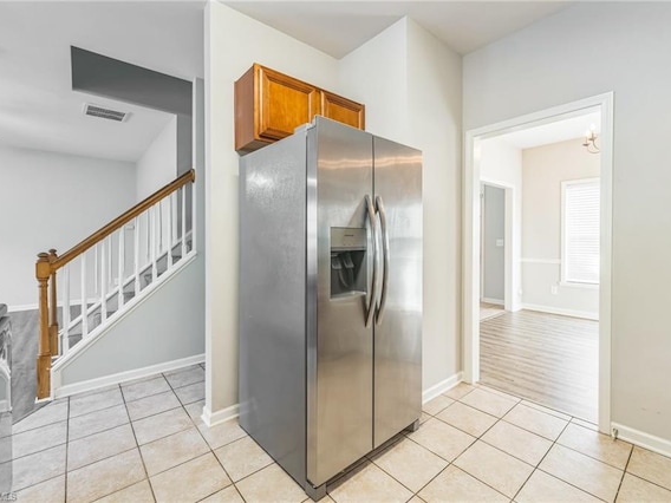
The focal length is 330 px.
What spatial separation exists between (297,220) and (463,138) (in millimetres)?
1976

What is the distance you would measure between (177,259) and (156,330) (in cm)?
83

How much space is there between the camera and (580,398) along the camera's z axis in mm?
2575

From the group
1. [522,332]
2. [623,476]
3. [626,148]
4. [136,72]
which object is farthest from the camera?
[522,332]

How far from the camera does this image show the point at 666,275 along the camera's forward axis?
1896mm

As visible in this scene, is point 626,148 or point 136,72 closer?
point 626,148

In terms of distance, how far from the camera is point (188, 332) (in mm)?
3328

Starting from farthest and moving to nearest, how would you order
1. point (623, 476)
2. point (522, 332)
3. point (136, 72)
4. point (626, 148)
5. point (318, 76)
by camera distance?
point (522, 332) > point (136, 72) > point (318, 76) > point (626, 148) > point (623, 476)

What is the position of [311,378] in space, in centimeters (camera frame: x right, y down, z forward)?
(-12, 62, 162)

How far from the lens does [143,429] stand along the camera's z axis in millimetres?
2223

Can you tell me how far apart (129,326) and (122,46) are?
8.11ft

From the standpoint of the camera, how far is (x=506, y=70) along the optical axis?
2642mm

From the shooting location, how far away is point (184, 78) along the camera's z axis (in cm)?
358

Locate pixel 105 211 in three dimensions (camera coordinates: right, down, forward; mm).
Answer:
(-4586, -791, 6700)

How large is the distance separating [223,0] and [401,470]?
315 centimetres

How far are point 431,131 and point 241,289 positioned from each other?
1.91m

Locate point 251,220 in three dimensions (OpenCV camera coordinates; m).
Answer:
(-0.54, -0.20, 2.15)

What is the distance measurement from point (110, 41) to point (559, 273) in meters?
6.69

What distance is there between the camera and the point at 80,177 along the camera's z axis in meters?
6.49

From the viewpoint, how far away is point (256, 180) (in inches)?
81.7

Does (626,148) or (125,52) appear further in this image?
(125,52)

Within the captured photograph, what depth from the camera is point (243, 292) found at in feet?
7.30

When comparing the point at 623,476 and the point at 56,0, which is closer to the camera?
the point at 623,476
